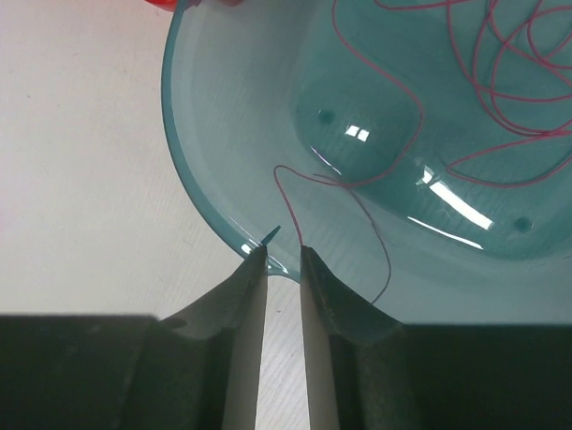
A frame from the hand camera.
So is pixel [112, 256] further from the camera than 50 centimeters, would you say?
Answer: No.
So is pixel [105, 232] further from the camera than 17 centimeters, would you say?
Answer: Yes.
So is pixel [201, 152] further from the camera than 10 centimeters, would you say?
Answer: Yes.
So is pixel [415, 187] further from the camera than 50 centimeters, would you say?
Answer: No.
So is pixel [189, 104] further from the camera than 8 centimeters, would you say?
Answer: Yes.
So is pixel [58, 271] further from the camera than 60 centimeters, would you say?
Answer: No.
